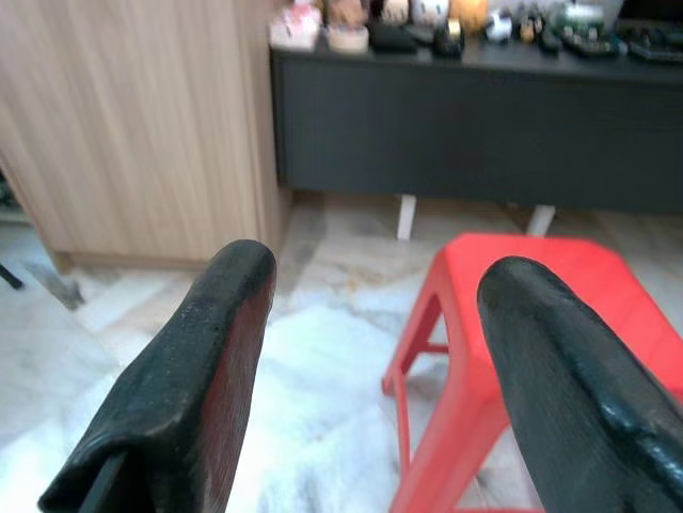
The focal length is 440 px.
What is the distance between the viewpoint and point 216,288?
7.9cm

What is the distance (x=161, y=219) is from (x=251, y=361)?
3.527 ft

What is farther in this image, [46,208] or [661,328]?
[46,208]

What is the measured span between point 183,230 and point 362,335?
0.521m

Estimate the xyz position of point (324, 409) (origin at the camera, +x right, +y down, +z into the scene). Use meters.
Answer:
(-0.037, 0.332, 0.939)

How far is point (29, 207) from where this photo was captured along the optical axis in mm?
1067

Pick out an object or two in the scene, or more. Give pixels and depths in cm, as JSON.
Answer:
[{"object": "stool", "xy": [598, 273], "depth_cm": 62.8}]

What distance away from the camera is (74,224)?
1097mm

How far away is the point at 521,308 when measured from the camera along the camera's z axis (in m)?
0.084

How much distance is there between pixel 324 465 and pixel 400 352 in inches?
10.40

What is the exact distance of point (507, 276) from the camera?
0.310ft

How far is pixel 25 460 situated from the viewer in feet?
2.713

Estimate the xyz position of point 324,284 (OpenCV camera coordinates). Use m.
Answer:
(-0.050, 0.083, 1.242)

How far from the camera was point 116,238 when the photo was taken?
44.06 inches

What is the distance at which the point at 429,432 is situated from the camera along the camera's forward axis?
0.603m

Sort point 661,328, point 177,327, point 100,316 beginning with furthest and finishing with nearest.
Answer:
point 100,316
point 661,328
point 177,327

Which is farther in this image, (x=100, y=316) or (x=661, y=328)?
(x=100, y=316)

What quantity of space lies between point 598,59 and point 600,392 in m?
1.260
